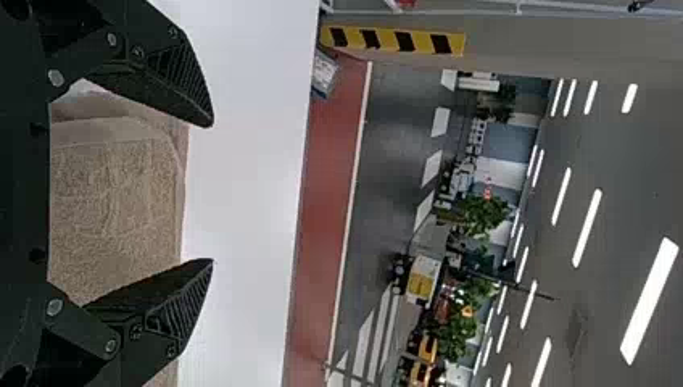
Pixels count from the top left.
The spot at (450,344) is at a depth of 9653mm.
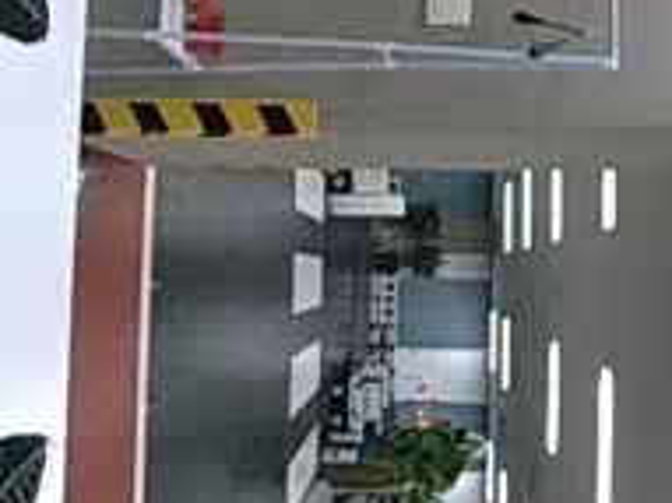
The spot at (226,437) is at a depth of 4609mm.
